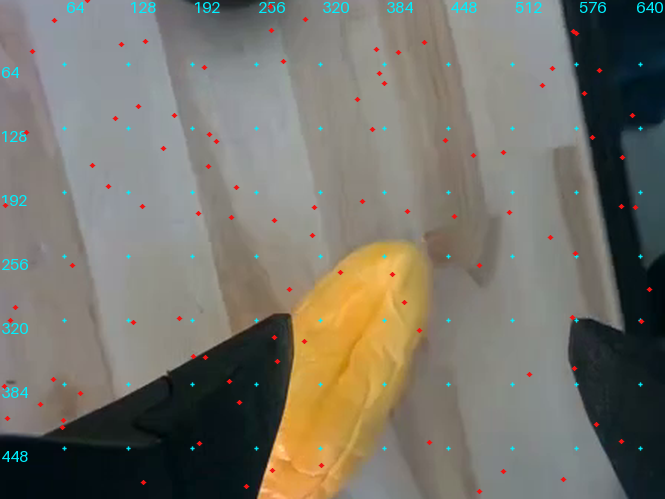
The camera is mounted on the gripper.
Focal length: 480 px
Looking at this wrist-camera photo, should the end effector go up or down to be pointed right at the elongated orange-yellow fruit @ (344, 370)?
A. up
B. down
B
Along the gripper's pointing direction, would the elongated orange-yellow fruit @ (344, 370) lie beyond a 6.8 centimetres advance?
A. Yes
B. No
B
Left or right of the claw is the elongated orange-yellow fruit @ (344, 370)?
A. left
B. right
A
